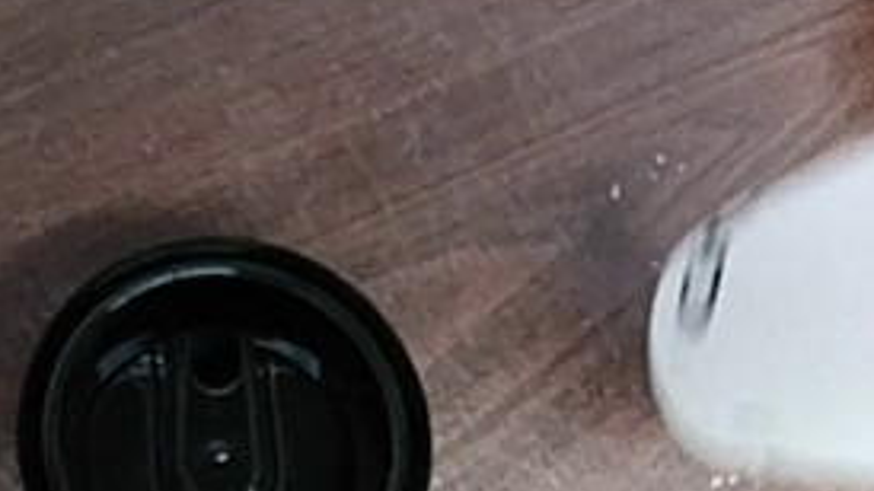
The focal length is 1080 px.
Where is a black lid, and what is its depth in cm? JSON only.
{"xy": [221, 406], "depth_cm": 24.2}
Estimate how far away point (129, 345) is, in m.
0.235
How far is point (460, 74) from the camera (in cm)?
30.3
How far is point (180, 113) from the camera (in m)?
0.275
